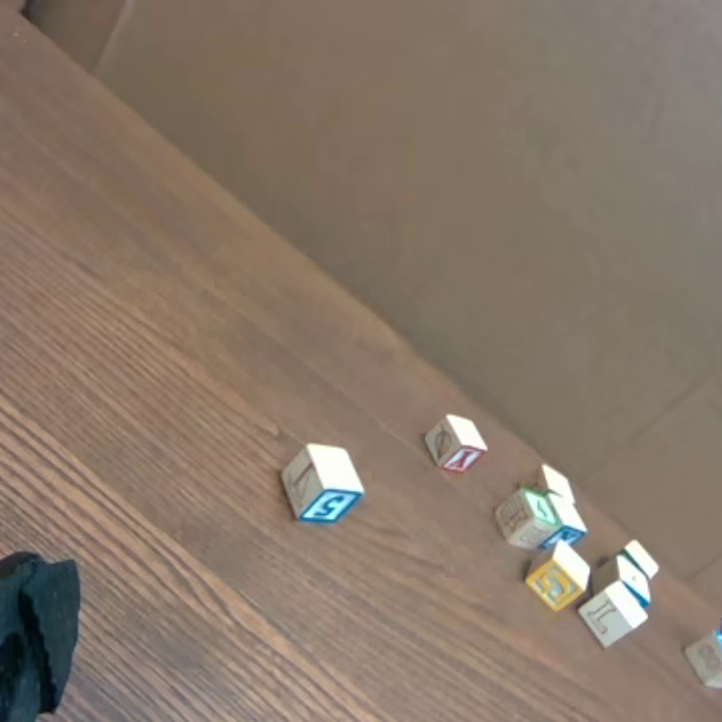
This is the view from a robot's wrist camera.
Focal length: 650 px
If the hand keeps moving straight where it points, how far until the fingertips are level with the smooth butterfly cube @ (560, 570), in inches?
Estimated 10.5 inches.
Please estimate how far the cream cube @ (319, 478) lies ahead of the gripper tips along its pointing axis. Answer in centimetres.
I'd say 21.4 centimetres.
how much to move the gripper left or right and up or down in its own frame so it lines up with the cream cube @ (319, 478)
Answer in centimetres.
The sideways and vertical offset from the gripper's axis to the cream cube @ (319, 478) is 3.1 centimetres left and 13.6 centimetres down.
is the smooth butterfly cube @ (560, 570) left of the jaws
no
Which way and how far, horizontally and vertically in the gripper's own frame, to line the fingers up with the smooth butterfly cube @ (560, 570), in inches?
Move the gripper 4.9 inches right and 9.9 inches down.
